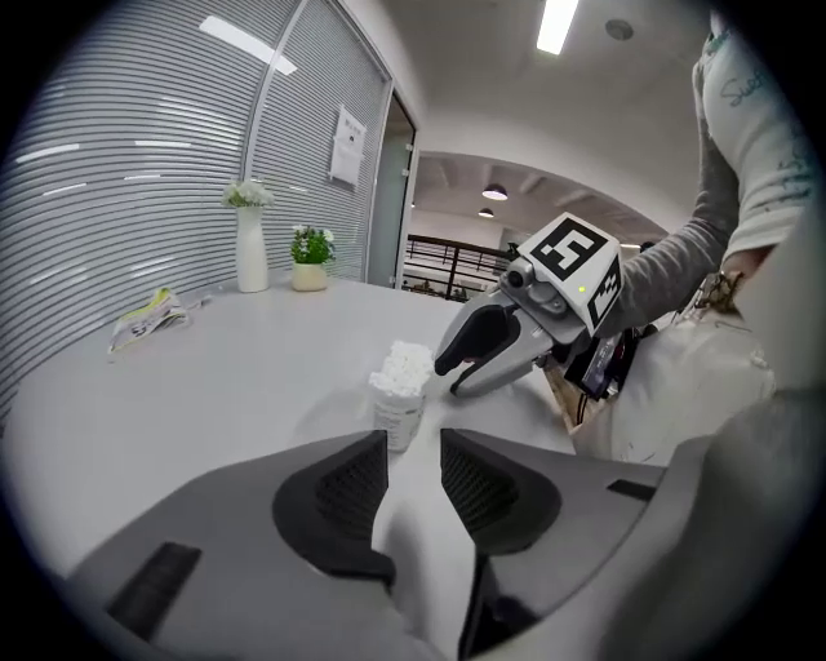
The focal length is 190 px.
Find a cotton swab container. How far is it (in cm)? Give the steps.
Pixel: (396, 389)
Edge pixels: (370, 389), (423, 402)
Size in the image = √((423 − 370)² + (402 − 389)²) = 55 px
Actual size ≈ 3.8 cm
Distance from the camera = focal length × actual size / size in the image = 190 × 3.8 / 55 = 13.1 cm
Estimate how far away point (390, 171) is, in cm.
199.0
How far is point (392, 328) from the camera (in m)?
0.373
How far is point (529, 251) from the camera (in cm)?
16.1
